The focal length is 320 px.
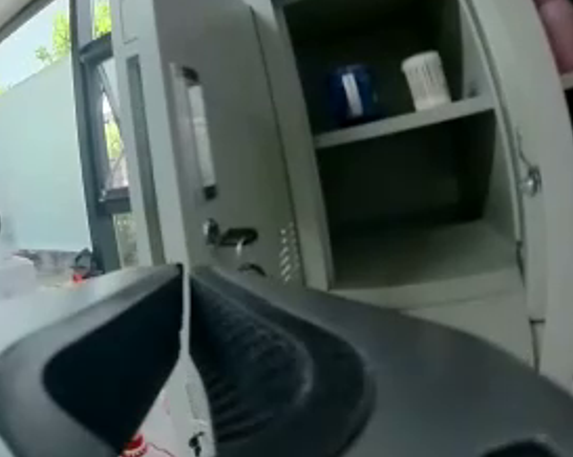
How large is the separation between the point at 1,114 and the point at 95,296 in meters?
2.817

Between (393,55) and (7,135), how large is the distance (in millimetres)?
2597

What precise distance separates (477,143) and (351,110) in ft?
0.823

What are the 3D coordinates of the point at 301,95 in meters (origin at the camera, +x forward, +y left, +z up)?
(0.416, -0.027, 0.178)

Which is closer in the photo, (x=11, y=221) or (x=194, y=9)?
(x=194, y=9)

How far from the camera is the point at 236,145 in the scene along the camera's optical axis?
29.1cm

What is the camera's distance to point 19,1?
1278 mm

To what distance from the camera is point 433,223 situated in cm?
67.1

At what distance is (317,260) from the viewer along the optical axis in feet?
1.484

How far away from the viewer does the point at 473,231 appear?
0.557 meters

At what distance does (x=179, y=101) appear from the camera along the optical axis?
0.204 meters

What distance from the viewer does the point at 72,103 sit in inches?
57.35

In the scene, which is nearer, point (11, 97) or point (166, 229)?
point (166, 229)

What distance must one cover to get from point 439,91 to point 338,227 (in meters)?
0.426

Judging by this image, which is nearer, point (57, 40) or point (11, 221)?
point (11, 221)

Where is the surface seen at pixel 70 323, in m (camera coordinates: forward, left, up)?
(0.067, 0.048, -0.026)

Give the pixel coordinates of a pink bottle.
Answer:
(557, 26)

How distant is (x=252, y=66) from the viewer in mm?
356
